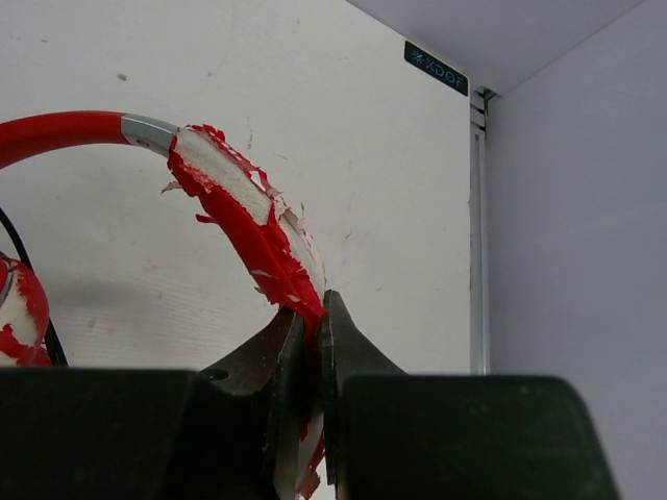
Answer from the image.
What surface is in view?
It is a flat, pale surface with a few small marks and specks on it.
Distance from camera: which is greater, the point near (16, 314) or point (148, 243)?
I'd go with point (148, 243).
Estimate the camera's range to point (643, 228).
Approximately 38.4 centimeters.
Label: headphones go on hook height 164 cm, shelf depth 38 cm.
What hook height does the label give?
The label gives a hook height of 164 cm.
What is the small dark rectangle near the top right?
A label reading "XDOF"
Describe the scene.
A dark two-jawed gripper is holding a red headphone-like band whose covering is badly peeling, showing white material beneath. Behind it is a pale, slightly marked surface, with a plain light-coloured panel on the right. A thin black cable and another peeling red part are at the left edge.
